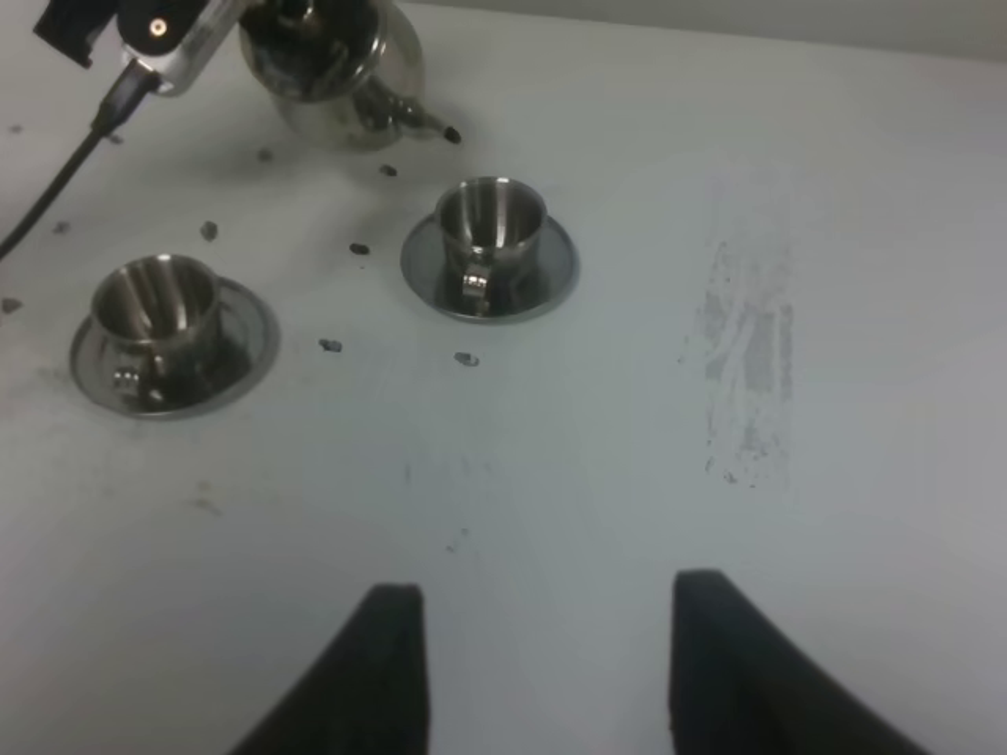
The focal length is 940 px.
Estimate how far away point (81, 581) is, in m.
0.399
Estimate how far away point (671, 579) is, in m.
0.402
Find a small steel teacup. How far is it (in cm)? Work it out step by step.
Pixel: (154, 310)
Edges: (141, 260), (184, 384)
Size in pixels = √((184 − 141)² + (384 − 260)²) = 131 px
Real size ≈ 6.6 cm
Depth = focal length × real size / size in pixels = 940 × 6.6 / 131 = 47.4 cm
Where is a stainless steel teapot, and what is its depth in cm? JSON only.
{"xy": [337, 63], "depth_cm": 42.2}
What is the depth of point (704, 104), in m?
0.627
